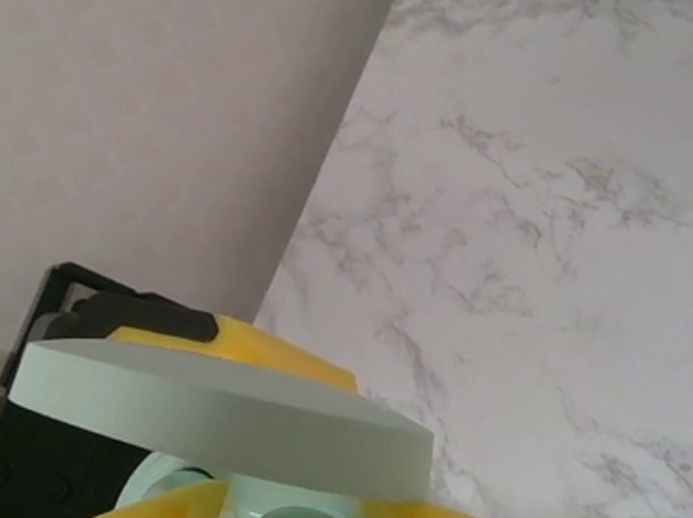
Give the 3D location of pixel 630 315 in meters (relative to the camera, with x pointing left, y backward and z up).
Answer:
(-0.164, -0.438, -0.032)

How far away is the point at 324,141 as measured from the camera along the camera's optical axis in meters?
0.81

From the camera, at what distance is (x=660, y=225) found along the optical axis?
438mm

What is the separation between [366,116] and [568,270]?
28.8cm

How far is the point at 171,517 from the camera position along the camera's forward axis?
8.0 cm

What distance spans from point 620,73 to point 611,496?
0.26 metres

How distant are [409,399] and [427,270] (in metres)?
0.10

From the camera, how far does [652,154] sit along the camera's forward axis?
454 millimetres

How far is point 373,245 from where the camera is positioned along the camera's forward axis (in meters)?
0.64

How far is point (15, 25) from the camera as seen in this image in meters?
0.59

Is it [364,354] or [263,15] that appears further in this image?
[263,15]

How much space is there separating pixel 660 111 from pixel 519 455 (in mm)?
230

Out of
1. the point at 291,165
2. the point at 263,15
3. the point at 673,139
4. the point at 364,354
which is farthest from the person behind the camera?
the point at 291,165

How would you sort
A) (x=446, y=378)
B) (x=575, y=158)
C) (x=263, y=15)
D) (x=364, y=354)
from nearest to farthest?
(x=575, y=158) → (x=446, y=378) → (x=364, y=354) → (x=263, y=15)

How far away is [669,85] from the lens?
458 millimetres

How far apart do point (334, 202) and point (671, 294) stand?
0.35 meters

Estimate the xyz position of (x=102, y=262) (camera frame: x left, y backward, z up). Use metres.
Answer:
(0.242, -0.710, -0.004)

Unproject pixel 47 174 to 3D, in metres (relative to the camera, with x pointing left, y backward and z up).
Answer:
(0.274, -0.650, 0.077)

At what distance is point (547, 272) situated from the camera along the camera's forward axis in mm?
492

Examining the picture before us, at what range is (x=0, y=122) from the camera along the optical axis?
61.3 centimetres

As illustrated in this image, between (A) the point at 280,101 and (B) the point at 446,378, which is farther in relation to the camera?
(A) the point at 280,101

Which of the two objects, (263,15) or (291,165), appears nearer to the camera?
(263,15)

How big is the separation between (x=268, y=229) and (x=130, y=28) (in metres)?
0.26
